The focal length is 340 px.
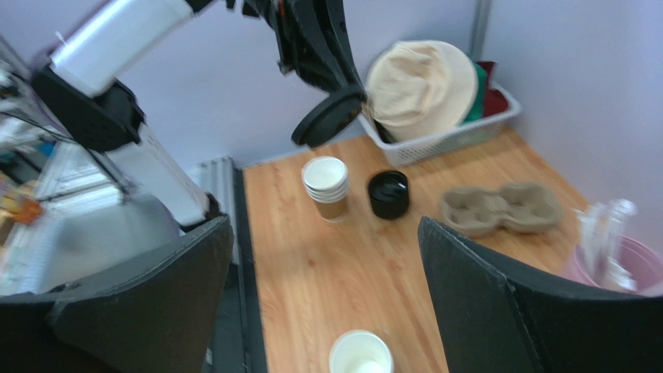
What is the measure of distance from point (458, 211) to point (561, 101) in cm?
30.9

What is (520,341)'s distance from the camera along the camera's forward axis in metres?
0.07

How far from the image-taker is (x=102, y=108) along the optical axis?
16.76 inches

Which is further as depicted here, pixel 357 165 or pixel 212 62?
pixel 357 165

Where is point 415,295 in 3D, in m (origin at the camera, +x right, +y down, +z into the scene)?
(0.162, 0.203, 0.616)

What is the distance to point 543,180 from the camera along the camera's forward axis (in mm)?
737

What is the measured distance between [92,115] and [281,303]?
0.44 m

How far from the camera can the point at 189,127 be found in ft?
2.80

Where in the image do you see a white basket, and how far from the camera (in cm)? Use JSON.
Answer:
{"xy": [459, 136], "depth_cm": 78.1}

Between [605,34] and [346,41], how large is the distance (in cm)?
50.5

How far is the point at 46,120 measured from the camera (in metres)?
0.44

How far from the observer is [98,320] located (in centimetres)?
6.2

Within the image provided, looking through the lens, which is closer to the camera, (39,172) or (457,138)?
(457,138)

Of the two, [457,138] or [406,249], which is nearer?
[406,249]

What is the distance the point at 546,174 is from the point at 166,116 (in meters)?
0.90

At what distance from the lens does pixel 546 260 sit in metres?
0.61

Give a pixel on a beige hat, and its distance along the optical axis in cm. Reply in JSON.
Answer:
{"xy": [420, 82], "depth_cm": 72.8}

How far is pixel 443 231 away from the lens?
11.8 centimetres

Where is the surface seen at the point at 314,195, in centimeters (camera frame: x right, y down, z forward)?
(-2.6, 1.9, 66.7)
